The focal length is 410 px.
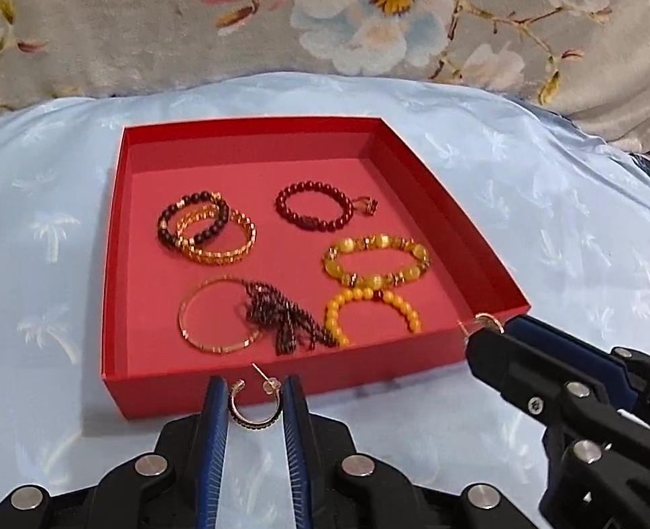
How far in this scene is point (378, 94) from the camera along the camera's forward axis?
461 millimetres

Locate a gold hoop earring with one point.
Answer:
(253, 414)

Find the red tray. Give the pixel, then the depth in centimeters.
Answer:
(447, 219), 30.6 centimeters

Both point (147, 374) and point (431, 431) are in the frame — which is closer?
point (147, 374)

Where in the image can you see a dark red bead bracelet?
(312, 206)

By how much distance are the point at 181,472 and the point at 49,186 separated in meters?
0.323

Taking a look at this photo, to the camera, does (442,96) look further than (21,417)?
Yes

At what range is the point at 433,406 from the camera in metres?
0.228

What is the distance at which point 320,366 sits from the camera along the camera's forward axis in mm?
195

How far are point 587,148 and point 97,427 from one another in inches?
28.18

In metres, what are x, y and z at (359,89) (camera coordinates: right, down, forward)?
(0.048, -0.209, 0.467)

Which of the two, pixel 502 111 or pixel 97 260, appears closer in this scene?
pixel 97 260

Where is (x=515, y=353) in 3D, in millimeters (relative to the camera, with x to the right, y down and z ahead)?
(62, 27, 120)

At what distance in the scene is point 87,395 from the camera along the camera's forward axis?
0.190m

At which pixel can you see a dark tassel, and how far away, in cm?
[286,317], 24.1 cm

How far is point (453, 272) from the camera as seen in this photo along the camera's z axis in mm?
305

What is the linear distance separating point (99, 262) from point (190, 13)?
0.329 metres

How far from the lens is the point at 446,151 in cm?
43.8

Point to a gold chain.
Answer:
(205, 229)

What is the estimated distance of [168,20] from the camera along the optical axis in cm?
40.1

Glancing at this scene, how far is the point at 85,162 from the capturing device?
0.324m

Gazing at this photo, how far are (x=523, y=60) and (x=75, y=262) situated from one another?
0.656 metres
